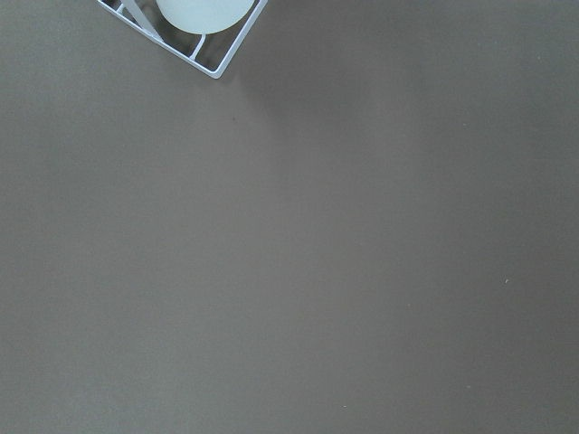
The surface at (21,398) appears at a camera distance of 0.381 m.
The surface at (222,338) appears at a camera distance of 0.380 m.
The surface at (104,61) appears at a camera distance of 0.382 m.
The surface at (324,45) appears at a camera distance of 0.380 m.
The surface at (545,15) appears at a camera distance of 0.378 m.
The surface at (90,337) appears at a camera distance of 0.380 m.
